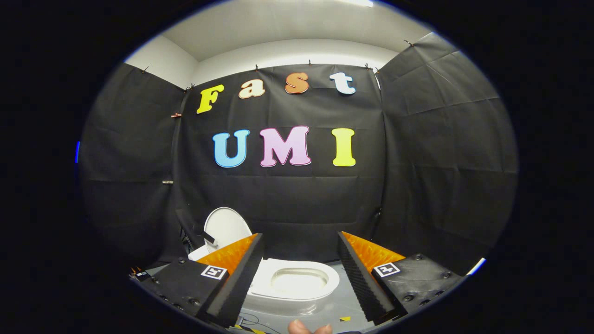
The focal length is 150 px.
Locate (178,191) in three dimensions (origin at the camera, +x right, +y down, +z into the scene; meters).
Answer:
(-1.086, 0.185, 1.026)

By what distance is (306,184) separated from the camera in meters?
1.029

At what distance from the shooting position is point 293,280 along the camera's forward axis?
1.957 feet

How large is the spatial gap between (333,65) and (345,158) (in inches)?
39.47

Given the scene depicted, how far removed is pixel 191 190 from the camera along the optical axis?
1055 millimetres

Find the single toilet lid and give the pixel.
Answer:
(226, 227)

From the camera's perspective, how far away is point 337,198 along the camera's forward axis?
3.351 ft

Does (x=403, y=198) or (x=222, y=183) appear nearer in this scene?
(x=403, y=198)

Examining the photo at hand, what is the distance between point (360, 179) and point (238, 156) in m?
0.911

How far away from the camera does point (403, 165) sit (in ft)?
2.835

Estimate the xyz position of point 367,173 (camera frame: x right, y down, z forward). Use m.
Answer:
(0.485, 0.004, 1.024)

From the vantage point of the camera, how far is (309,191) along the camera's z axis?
3.368 ft

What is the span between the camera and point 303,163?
1.039 meters

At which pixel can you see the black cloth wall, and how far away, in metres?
[301,204], 1.025 metres

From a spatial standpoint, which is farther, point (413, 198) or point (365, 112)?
point (365, 112)

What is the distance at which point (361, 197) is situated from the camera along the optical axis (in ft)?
3.357

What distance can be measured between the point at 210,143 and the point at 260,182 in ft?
1.871

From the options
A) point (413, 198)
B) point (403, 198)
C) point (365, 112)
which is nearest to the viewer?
point (413, 198)

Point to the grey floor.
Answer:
[343, 301]

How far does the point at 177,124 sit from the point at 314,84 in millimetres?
1351
